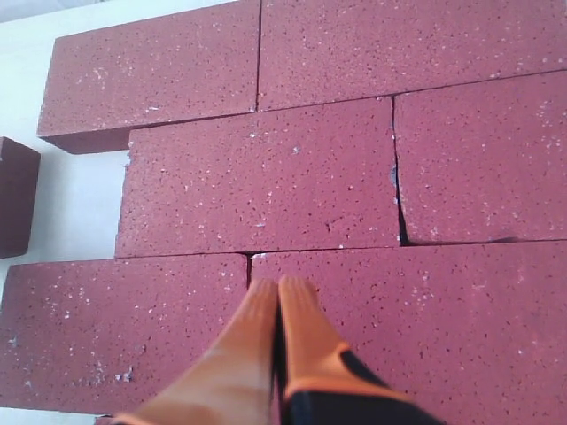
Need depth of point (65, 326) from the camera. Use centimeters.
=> 37.1 cm
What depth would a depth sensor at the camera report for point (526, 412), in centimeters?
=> 25.7 cm
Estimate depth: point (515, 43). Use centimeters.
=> 32.0 cm
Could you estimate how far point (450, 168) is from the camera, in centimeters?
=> 31.0 cm
